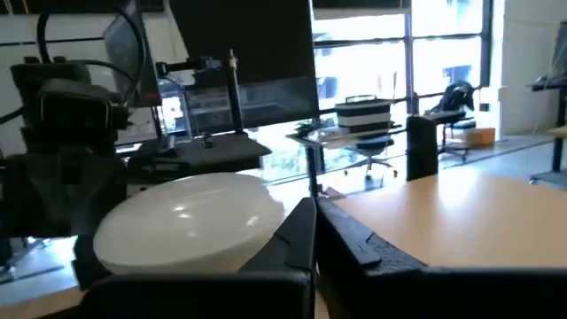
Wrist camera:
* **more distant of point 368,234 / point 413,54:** Point 413,54
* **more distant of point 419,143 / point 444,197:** Point 419,143
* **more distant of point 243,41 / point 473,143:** Point 473,143
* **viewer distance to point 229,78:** 1.3 m
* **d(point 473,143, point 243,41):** 3.0 m
